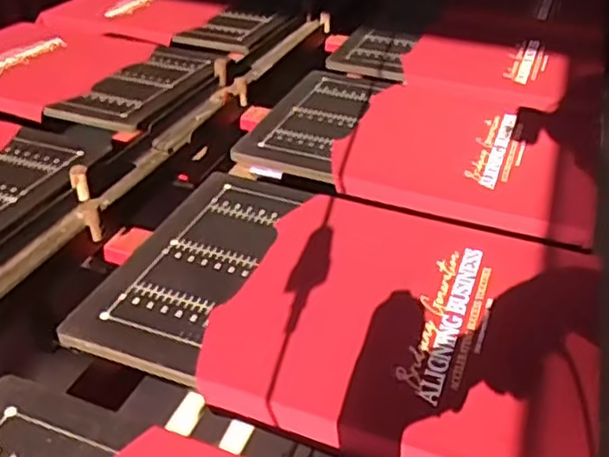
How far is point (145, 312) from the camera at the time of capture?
83.2 centimetres

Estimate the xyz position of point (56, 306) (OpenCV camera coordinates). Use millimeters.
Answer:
(-596, 186, 1628)

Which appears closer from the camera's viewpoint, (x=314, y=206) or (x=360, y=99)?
(x=314, y=206)

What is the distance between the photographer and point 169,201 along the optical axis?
4.616ft

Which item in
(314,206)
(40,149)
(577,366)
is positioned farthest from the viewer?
(40,149)

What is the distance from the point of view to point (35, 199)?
102.8 cm

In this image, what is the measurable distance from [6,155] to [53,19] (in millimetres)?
869

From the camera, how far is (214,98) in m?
1.402

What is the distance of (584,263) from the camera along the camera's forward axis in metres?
0.931

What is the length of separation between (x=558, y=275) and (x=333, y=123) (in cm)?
54.0

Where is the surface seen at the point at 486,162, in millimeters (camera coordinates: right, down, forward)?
(322, -116, 1165)

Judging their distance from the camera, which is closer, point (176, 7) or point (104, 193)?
point (104, 193)

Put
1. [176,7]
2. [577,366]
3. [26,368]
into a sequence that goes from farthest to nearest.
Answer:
[176,7]
[26,368]
[577,366]

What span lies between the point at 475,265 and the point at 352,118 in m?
0.504

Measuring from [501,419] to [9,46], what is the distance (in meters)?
1.564

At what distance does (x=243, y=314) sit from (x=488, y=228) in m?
0.441

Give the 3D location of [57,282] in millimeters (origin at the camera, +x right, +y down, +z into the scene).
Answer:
(-587, 126, 1606)

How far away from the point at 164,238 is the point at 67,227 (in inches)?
5.44

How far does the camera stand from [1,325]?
1592 mm

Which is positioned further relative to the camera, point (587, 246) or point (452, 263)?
point (587, 246)

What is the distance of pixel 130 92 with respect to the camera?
1470 millimetres

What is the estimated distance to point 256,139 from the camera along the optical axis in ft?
4.074

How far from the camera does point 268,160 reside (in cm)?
119.1
